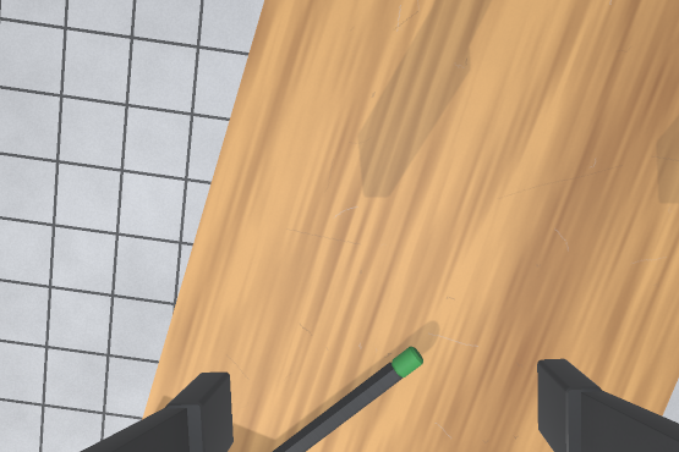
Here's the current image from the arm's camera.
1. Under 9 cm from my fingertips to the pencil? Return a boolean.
True
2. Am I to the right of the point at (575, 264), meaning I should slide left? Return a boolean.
False
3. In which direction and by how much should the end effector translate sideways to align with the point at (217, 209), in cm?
6.6 cm left.
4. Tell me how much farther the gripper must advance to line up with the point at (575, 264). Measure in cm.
Approx. 4.3 cm.
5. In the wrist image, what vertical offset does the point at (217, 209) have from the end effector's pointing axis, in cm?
6.0 cm up.
